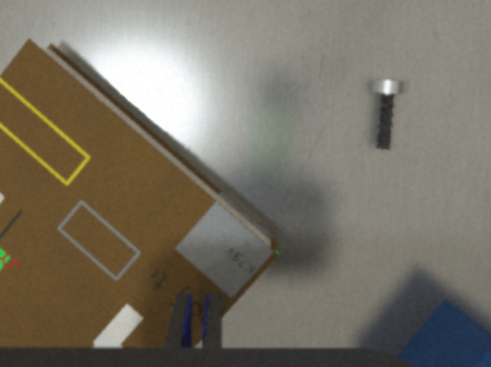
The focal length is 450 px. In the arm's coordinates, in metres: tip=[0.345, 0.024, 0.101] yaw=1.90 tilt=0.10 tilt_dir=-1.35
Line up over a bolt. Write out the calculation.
Bolt: at (387, 109)
Spot straight below the gripper: (202, 309)
Error right in the image ≈ 0.067 m
Error up in the image ≈ 0.074 m
Image right, in the arm's axes = (cos(yaw), sin(yaw)) = (cos(1.90), sin(1.90)) = (-0.323, 0.946)
Image up, in the arm's axes = (-sin(yaw), cos(yaw)) = (-0.946, -0.323)
Move = error right × image right + error up × image up = 0.067 × (-0.323, 0.946) + 0.074 × (-0.946, -0.323) = (-0.092, 0.039) m
Goal = tip + move = (0.345, 0.024) + (-0.092, 0.039) = (0.253, 0.063) m
Distance to move = √((-0.092)² + 0.039²) = 0.100 m
Lined up already (within 0.02 m)? 0.100 ≥ 0.02, so no
